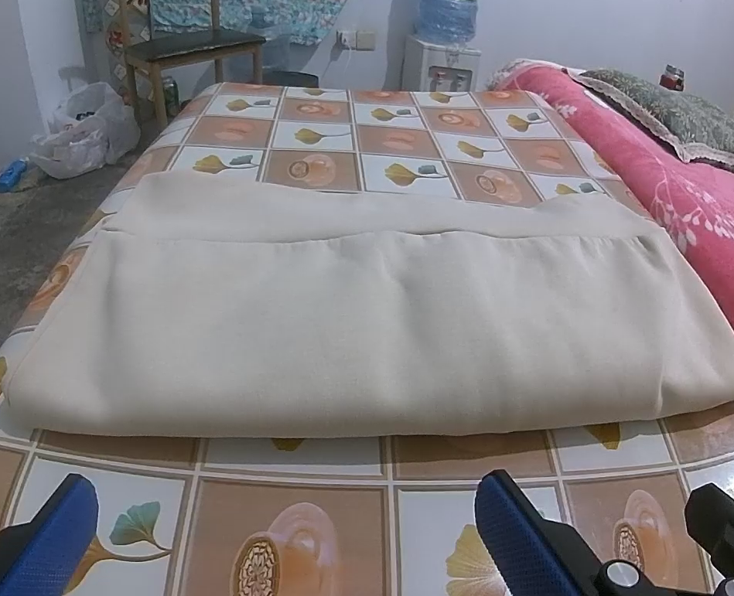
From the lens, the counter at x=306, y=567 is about 7.5 in away.
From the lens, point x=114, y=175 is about 57.4 in away.
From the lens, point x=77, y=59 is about 64.6 in away.
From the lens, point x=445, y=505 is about 8.8 in away.
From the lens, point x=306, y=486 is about 8.7 in away.
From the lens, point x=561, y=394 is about 9.5 in away.
